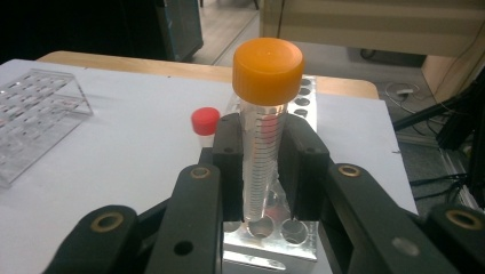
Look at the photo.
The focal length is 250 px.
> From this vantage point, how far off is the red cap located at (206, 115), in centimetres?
17.6
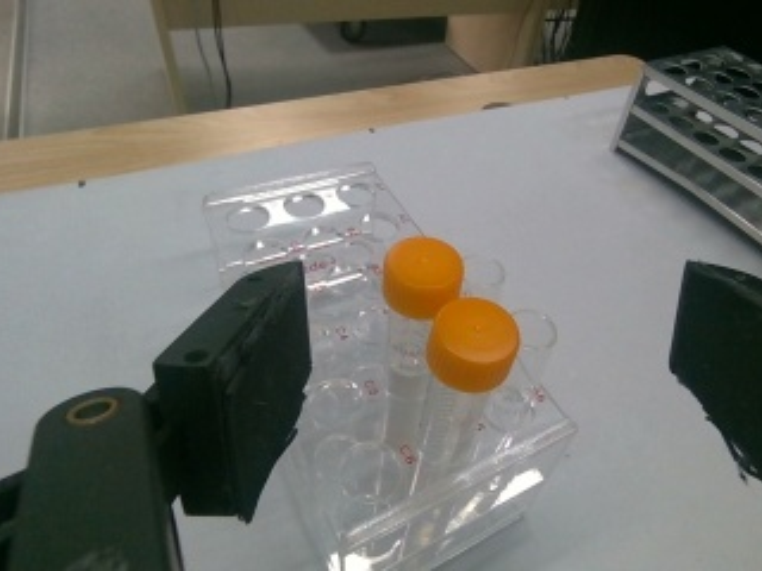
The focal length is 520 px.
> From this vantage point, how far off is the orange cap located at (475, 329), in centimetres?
11.9
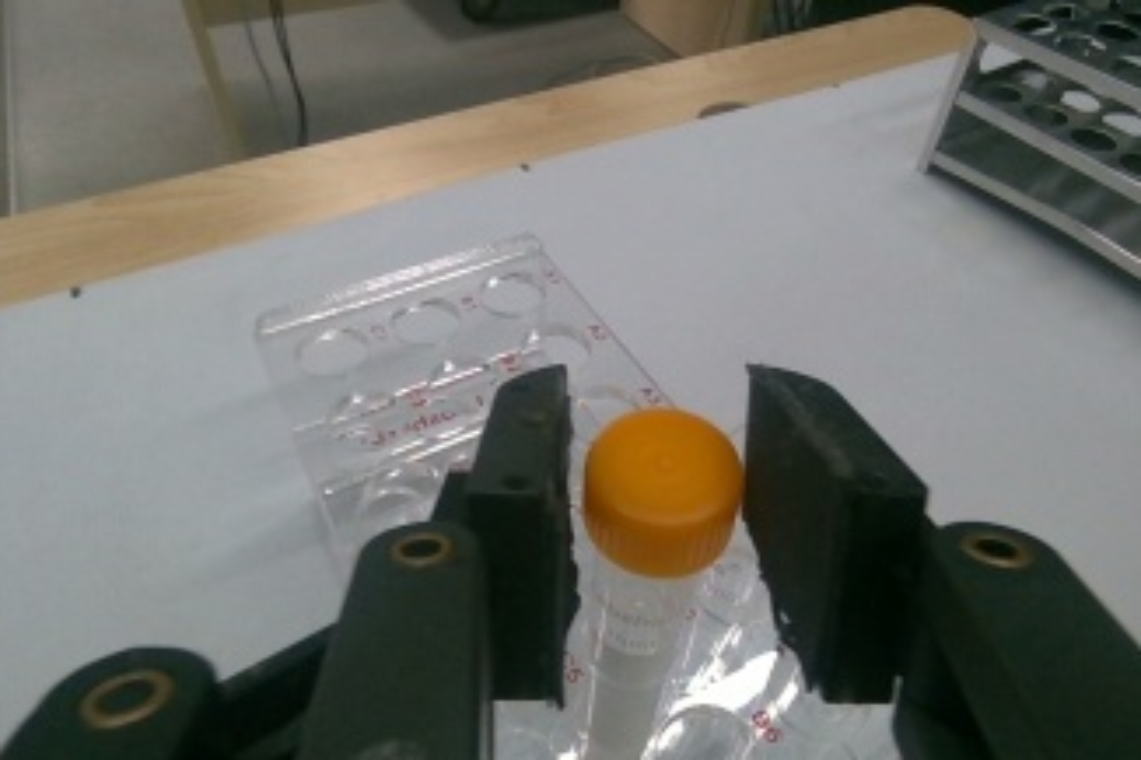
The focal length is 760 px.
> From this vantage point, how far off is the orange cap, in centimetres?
8.5
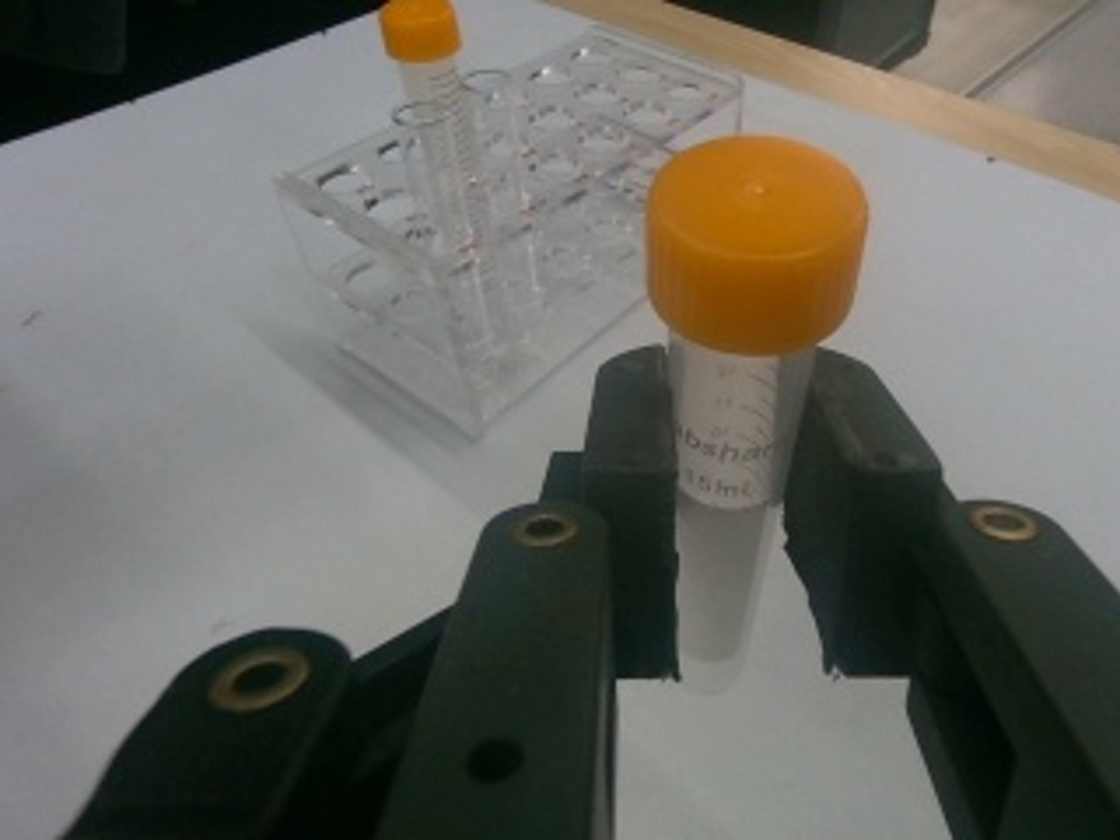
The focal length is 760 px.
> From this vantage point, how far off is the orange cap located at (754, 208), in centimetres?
6.3
